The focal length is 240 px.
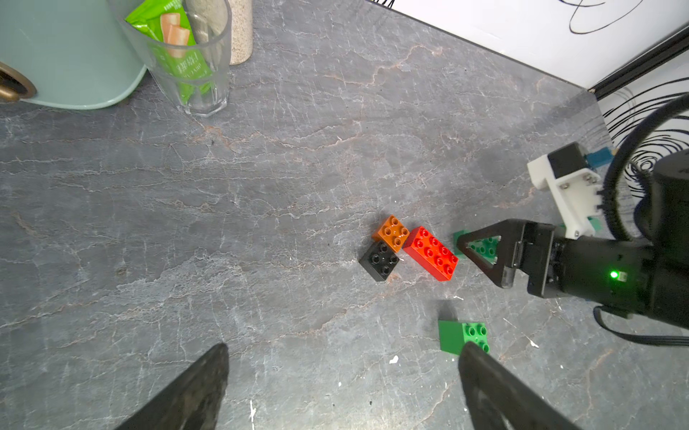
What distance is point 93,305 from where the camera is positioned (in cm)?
19.4

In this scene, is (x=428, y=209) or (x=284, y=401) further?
(x=428, y=209)

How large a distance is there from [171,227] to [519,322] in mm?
441

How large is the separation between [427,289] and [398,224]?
0.088 m

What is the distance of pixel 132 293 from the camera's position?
0.670 ft

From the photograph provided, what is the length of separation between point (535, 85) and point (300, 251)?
62.0 centimetres

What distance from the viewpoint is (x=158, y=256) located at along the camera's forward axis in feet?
0.713

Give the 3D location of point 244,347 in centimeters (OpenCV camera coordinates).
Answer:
(-8.9, 11.2, 22.1)

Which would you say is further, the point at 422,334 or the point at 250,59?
the point at 250,59

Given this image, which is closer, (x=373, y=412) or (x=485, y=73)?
(x=373, y=412)

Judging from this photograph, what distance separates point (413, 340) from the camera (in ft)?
0.910

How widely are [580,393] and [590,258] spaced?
0.845ft

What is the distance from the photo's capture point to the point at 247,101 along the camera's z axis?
11.33 inches

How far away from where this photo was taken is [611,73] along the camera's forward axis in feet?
1.985

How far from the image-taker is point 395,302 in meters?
0.283

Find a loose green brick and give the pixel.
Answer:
[462, 335]

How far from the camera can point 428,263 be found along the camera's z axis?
0.294 m

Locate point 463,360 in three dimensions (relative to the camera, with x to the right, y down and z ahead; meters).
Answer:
(0.046, 0.051, 0.091)
